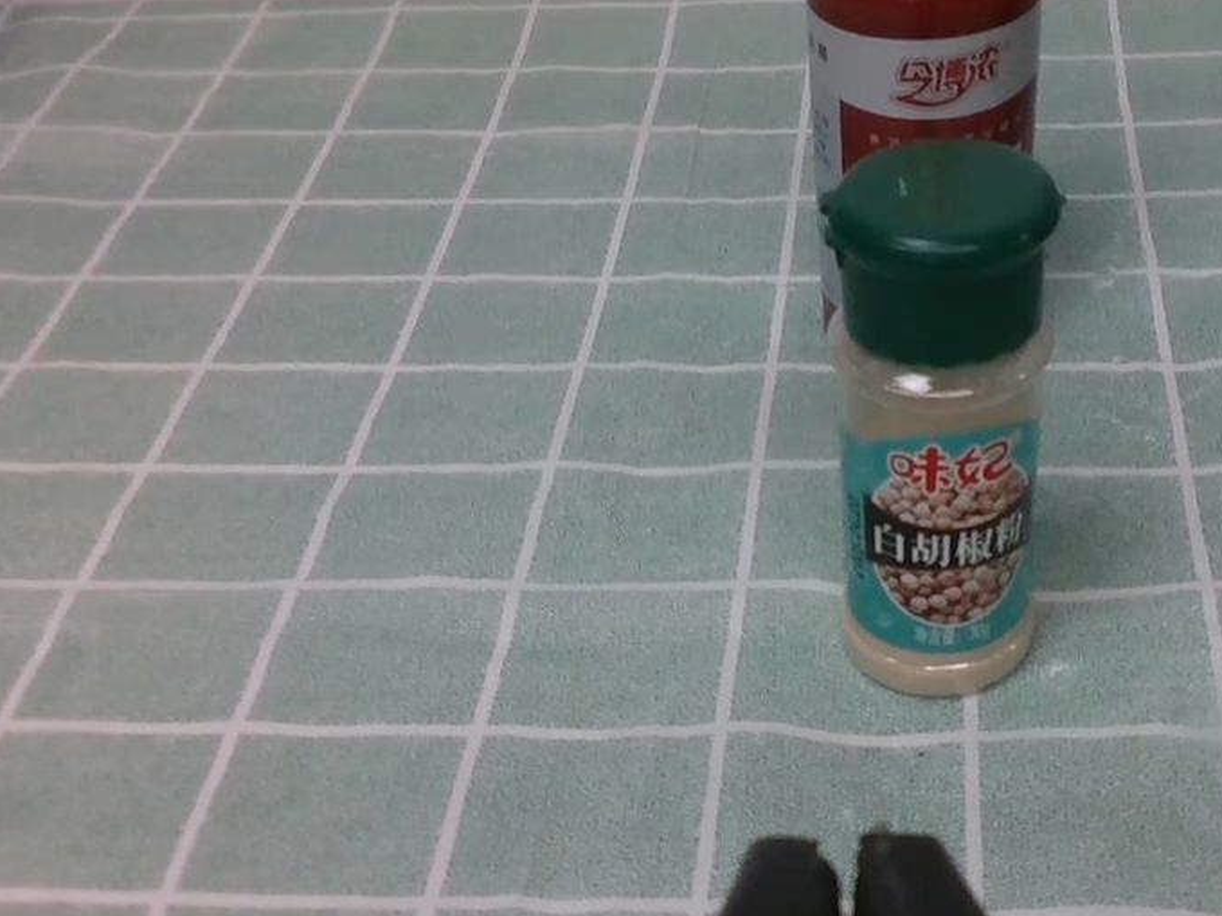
- How much distance separates the camera from the counter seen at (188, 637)?
- The distance between the lens and the counter is 34 cm.
- Estimate the distance that separates the red sauce bottle seen at (924, 44) and the shaker jar seen at (936, 422).
- The red sauce bottle and the shaker jar are 10 cm apart.
- How far off is the red sauce bottle from whoever took this picture?
- Along the camera's viewing axis, the red sauce bottle is 33 cm out.
